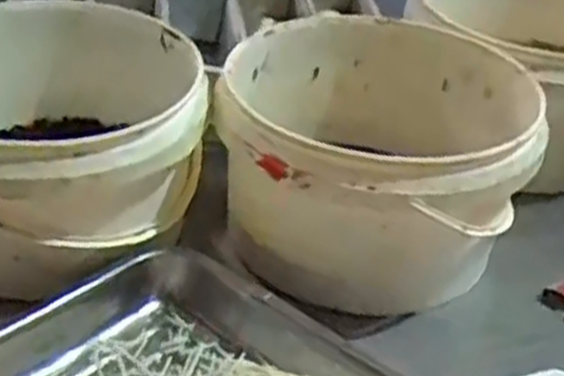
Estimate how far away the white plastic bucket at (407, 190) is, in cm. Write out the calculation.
Opposite edges: (216, 133), (548, 133)
Physical size ≈ 26.3 cm
Size in pixels = 548 − 216 = 332 px
Focal length ≈ 850 px
Depth = focal length × physical size / size in pixels = 850 × 26.3 / 332 = 67.3 cm
